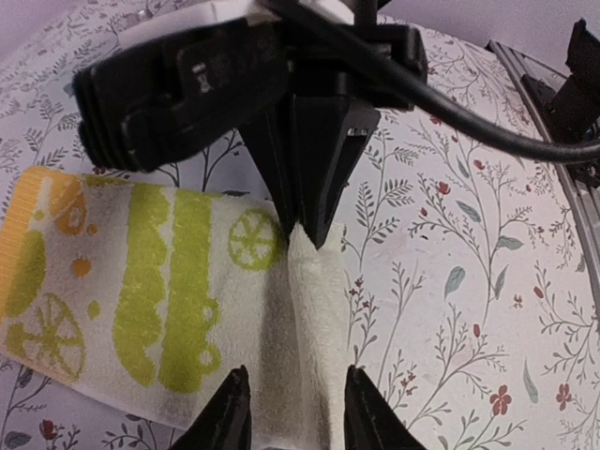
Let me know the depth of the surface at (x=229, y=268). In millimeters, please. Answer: 158
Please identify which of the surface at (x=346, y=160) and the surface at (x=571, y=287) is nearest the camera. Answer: surface at (x=346, y=160)
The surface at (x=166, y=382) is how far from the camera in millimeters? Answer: 123
